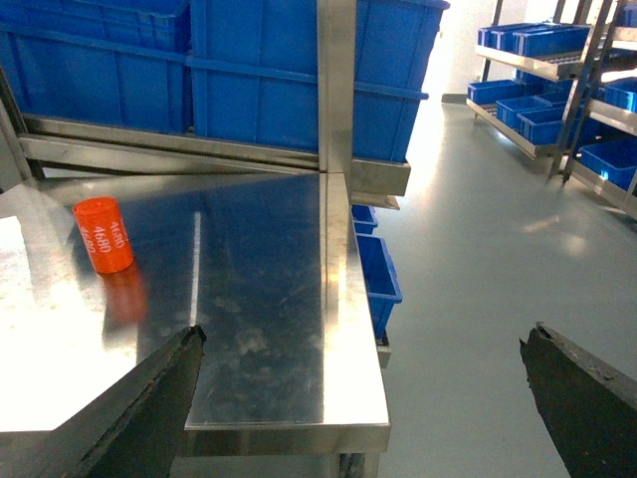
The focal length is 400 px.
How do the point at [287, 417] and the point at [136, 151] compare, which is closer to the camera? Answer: The point at [287, 417]
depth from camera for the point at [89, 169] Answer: 818 mm
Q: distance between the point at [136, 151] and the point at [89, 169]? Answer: 114 mm
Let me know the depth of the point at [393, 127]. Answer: 837 mm
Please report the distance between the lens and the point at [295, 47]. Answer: 754 mm
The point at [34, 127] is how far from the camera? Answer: 798 mm
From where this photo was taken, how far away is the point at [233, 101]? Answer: 805 mm
